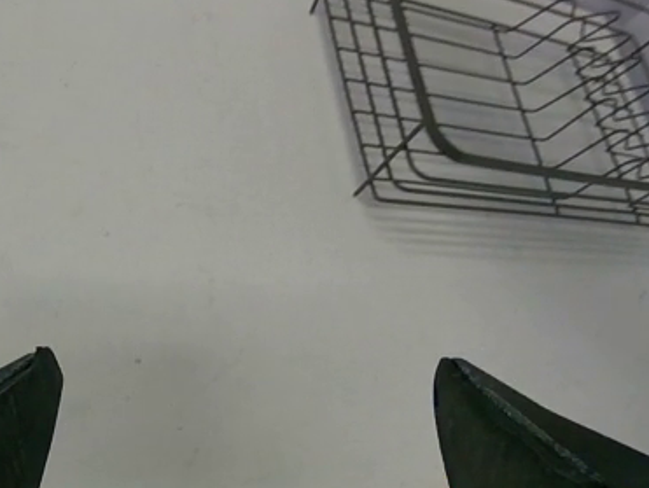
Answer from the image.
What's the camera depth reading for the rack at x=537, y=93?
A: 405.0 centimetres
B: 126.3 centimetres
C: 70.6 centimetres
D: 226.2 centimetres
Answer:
C
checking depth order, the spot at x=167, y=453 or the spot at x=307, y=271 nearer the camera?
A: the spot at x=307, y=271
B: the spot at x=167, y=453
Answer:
B
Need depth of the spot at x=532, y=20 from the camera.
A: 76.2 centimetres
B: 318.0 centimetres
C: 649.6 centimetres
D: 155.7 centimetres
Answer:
A
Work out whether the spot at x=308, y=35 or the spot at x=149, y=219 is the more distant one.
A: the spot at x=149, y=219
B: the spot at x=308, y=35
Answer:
B
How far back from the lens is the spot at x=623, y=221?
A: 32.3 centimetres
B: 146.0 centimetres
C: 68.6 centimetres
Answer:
C
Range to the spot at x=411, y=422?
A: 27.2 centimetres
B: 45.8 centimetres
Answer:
B
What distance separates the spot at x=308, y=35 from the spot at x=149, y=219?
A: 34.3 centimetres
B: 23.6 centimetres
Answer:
B
